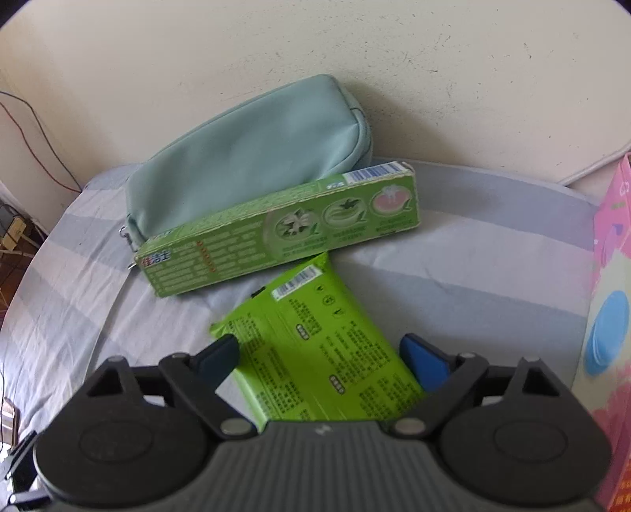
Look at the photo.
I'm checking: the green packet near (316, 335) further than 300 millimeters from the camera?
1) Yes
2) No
2) No

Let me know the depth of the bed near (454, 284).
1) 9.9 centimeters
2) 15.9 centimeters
2) 15.9 centimeters

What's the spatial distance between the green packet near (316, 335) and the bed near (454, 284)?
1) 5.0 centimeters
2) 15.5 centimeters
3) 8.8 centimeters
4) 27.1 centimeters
3) 8.8 centimeters

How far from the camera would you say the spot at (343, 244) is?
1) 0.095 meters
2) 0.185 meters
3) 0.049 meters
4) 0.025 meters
2) 0.185 meters

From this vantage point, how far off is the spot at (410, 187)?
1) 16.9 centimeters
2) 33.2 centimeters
1) 16.9 centimeters

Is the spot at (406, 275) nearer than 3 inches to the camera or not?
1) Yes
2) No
2) No

